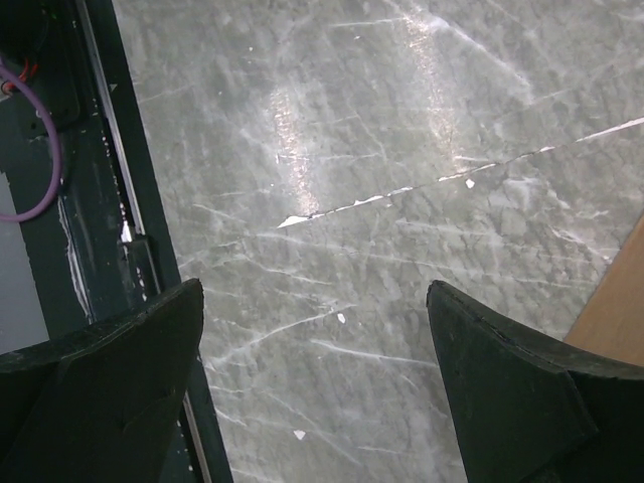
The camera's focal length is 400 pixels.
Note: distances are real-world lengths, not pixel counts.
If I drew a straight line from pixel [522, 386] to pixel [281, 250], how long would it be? Best guess: 265 mm.
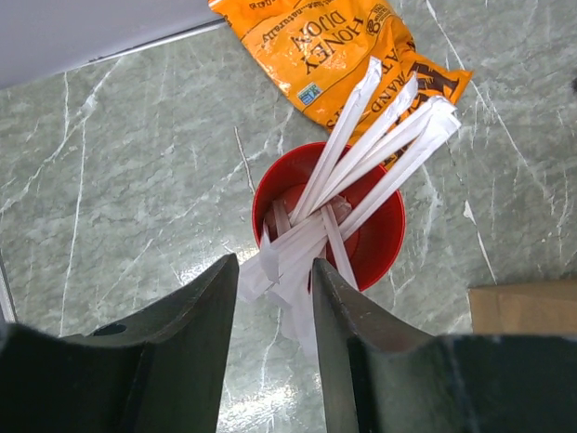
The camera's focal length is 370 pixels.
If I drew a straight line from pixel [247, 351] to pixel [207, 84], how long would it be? Best guess: 298 mm.
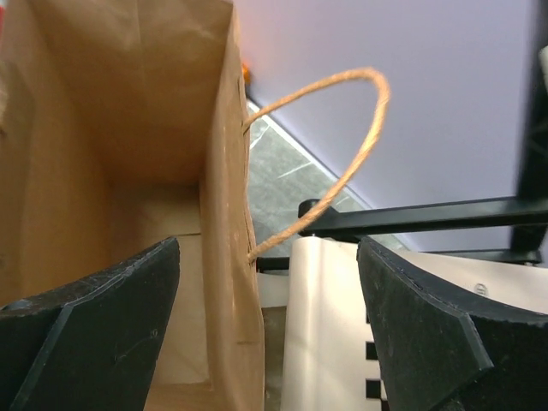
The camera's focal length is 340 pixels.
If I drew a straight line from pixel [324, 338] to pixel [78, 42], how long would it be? Best guess: 265 mm.
